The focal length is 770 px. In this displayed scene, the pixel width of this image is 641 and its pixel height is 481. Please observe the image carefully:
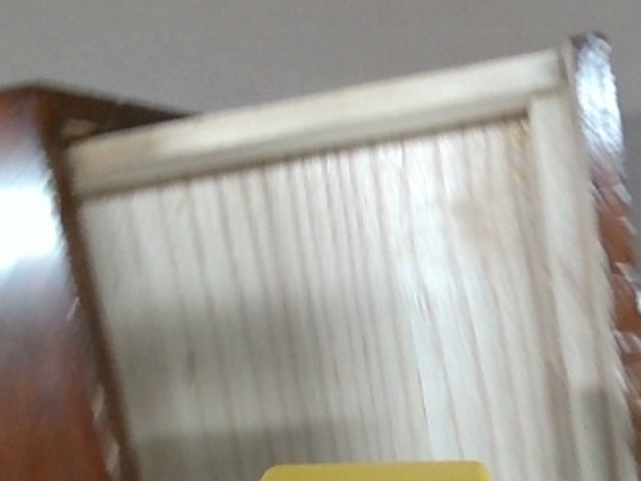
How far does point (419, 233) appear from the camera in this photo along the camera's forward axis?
0.833 ft

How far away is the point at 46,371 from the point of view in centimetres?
21.5

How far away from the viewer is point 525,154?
0.804 feet

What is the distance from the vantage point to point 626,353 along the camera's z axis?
8.25 inches

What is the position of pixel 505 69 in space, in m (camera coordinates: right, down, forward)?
(0.059, -0.054, 0.239)

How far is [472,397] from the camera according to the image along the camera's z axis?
0.823 feet

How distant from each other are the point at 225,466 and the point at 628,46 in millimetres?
269

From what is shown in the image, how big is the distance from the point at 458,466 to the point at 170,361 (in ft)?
0.465

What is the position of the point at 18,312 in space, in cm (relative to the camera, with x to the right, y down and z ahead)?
(-8.0, 2.0, 21.6)

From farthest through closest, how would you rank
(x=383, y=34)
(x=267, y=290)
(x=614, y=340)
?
1. (x=383, y=34)
2. (x=267, y=290)
3. (x=614, y=340)

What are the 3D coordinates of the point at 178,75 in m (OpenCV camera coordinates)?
(-0.074, -0.088, 0.431)

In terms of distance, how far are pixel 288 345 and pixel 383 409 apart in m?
0.039

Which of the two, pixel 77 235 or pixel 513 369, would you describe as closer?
pixel 77 235

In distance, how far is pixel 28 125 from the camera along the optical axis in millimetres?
212

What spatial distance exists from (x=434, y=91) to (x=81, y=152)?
115mm

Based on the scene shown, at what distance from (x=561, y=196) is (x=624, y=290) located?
41 millimetres

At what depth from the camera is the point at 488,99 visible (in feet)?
0.798

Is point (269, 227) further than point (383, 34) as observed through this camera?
No

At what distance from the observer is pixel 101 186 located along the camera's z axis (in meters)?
0.267

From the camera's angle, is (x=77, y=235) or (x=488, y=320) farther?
(x=488, y=320)

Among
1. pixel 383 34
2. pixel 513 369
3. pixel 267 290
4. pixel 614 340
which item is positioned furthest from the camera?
pixel 383 34

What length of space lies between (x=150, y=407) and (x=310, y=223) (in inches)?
3.48

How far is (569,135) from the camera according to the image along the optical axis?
23.2cm
